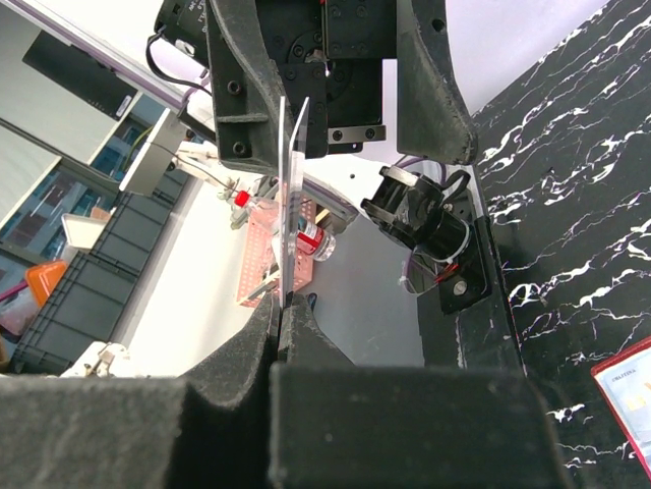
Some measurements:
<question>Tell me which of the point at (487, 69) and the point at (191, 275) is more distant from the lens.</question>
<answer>The point at (191, 275)</answer>
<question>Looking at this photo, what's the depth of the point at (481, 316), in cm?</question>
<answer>51.5 centimetres</answer>
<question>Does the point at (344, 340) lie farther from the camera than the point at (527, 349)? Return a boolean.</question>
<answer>True</answer>
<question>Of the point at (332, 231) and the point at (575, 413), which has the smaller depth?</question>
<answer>The point at (575, 413)</answer>
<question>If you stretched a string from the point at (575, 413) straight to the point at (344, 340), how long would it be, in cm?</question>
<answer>39.4 centimetres</answer>
